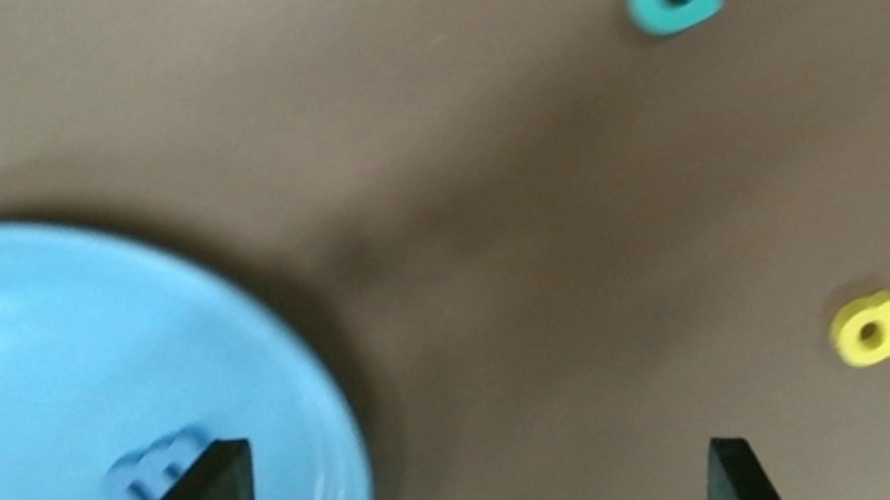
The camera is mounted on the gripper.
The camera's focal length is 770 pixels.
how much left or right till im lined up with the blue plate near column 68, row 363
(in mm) 139 millimeters to the left or so.
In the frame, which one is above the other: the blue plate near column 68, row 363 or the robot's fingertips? In the frame, the blue plate near column 68, row 363 is above the robot's fingertips.
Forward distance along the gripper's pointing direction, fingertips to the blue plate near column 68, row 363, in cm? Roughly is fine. 8 centimeters in the pointing direction.
